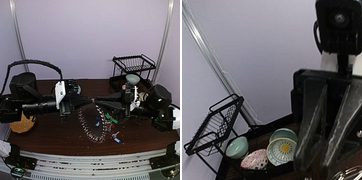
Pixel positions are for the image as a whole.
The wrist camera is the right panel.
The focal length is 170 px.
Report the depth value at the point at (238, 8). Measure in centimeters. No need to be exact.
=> About 71cm
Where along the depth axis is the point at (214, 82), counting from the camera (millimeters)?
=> About 907mm
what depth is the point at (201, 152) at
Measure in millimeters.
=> About 705mm
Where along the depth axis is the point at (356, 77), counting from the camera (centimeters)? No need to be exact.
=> About 15cm
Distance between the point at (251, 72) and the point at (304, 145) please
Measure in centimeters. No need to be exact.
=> About 79cm
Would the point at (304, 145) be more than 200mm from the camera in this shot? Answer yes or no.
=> No
